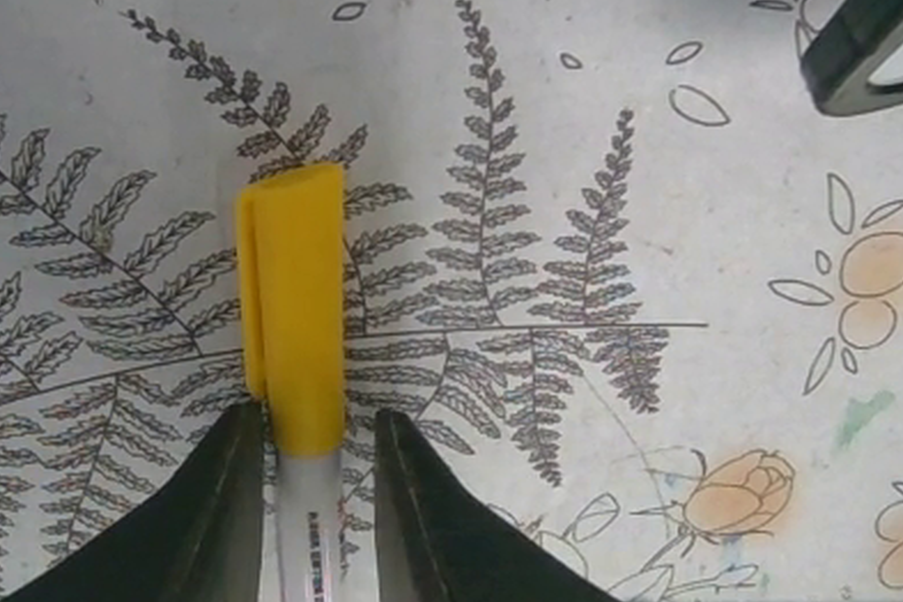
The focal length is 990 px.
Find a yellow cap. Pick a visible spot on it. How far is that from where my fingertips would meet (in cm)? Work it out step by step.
Where the fingertips would meet: pixel (323, 429), depth ~ 14.9 cm
Yellow cap: pixel (288, 203), depth ~ 12.9 cm
Forward = object depth - fingertip depth = 12.9 - 14.9 = -2.0 cm
Right of the fingertips ~ -0.4 cm
Down from the fingertips ~ -3.2 cm
Distance = sqrt(forward**2 + right**2 + down**2) = sqrt((-2.0)**2 + (-0.4)**2 + (-3.2)**2) = 3.8 cm
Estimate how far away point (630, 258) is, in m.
0.146
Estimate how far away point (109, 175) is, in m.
0.134
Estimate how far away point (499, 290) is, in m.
0.146
